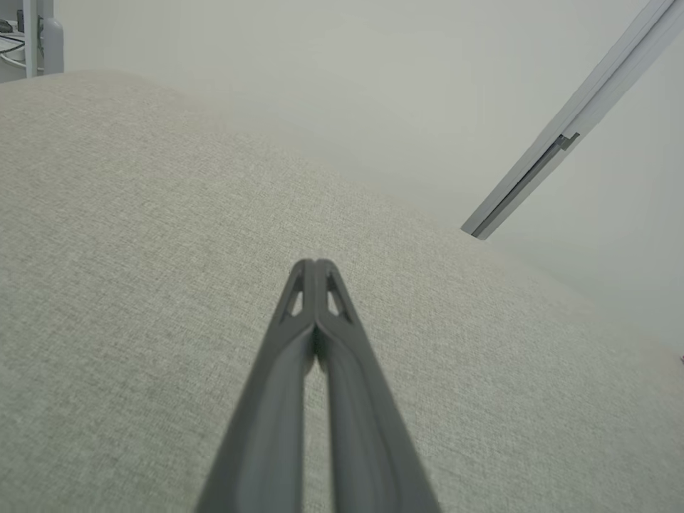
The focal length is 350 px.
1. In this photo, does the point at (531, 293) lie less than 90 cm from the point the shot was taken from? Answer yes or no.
yes
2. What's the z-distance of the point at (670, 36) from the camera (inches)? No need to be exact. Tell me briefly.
In this image, the depth of the point at (670, 36) is roughly 21 in.
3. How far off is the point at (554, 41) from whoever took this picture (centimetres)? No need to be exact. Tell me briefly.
The point at (554, 41) is at a depth of 55 cm.
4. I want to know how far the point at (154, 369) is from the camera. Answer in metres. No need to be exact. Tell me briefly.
The estimated depth of the point at (154, 369) from the camera is 0.16 m.
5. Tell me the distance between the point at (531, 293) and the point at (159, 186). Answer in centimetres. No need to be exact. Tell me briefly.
Straight-line distance, the point at (531, 293) to the point at (159, 186): 38 cm.
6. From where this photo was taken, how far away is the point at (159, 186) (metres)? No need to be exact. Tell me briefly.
From the lens, the point at (159, 186) is about 0.25 m away.
